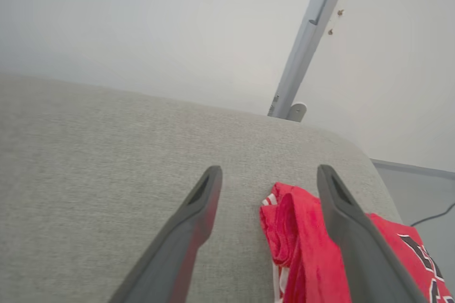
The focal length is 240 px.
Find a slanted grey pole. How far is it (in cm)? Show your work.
Position in the image: (309, 37)
Opposite edges: (297, 32), (319, 42)
Apparent size = √((319 − 297)² + (42 − 32)²) = 24 px
Physical size ≈ 5.3 cm
Depth = focal length × physical size ÷ apparent size = 240 × 5.3 ÷ 24 = 53.0 cm
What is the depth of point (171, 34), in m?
0.411
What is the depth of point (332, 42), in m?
0.509
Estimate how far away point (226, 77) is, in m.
0.491
